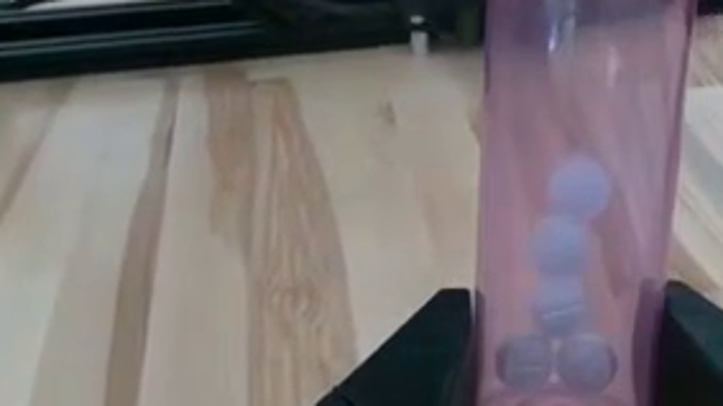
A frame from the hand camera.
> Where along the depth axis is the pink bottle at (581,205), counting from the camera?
0.087 m
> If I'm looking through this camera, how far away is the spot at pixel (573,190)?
0.087 m
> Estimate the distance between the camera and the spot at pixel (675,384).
0.086 m
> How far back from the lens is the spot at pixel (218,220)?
0.444 m
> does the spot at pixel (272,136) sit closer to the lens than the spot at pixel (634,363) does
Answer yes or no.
No
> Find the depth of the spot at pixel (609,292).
0.090 m
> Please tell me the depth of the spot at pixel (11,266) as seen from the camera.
0.428 m
